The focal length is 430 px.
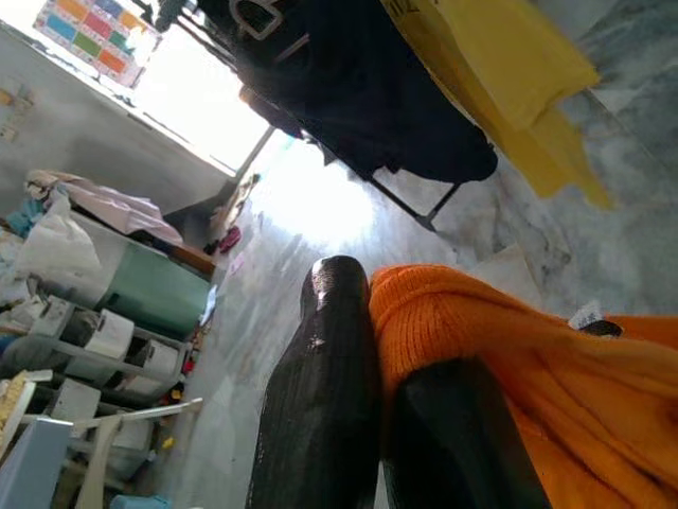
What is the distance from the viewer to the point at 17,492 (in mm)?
472

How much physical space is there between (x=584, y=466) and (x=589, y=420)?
0.040 ft

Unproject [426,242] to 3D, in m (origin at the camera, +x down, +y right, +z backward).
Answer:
(-0.035, 0.244, -1.240)

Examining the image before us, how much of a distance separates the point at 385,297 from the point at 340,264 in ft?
0.040

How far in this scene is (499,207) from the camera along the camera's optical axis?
108.9cm

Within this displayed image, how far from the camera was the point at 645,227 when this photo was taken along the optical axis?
0.805m

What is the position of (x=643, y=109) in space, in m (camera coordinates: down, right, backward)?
(-0.307, 0.640, -0.909)

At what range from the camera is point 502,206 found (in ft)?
3.547

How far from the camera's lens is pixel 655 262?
0.767 metres

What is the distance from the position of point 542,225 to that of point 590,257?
139 millimetres

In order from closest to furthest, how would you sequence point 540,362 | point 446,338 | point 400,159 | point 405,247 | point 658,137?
point 446,338 < point 540,362 < point 400,159 < point 658,137 < point 405,247

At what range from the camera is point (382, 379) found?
6.1 centimetres

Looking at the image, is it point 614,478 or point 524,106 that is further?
point 524,106

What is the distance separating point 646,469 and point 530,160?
762 mm

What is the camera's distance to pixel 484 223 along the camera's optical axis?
110.2 cm

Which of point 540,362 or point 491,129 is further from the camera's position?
point 491,129

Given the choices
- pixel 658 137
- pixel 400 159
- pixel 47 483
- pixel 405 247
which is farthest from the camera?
pixel 405 247

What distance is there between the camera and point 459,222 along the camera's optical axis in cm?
117.7

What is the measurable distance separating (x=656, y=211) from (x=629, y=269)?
0.124 meters

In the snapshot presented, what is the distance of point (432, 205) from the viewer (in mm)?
1289

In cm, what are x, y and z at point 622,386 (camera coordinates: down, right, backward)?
(2.9, 6.1, -9.3)

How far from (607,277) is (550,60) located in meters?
0.471

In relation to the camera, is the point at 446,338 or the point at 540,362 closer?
the point at 446,338
